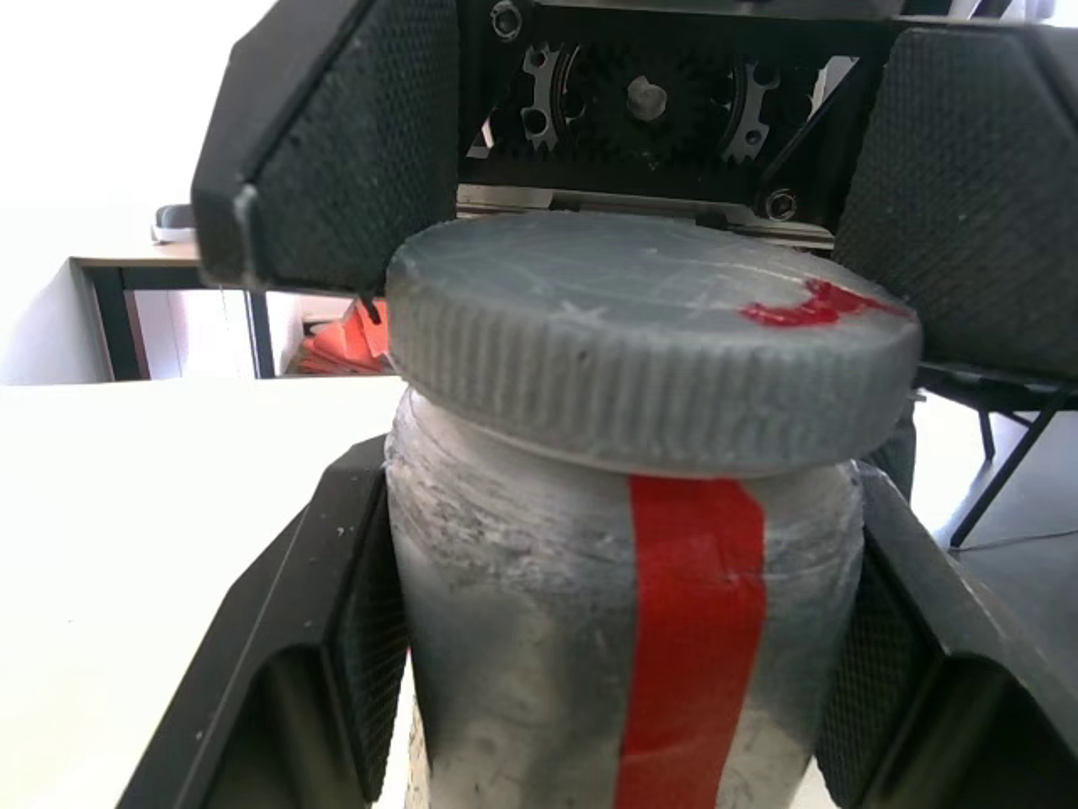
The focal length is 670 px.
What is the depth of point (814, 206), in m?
0.101
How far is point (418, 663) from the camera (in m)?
0.071
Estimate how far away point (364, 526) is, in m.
0.070
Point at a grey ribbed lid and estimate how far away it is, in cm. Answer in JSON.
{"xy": [657, 378], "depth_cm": 5.2}
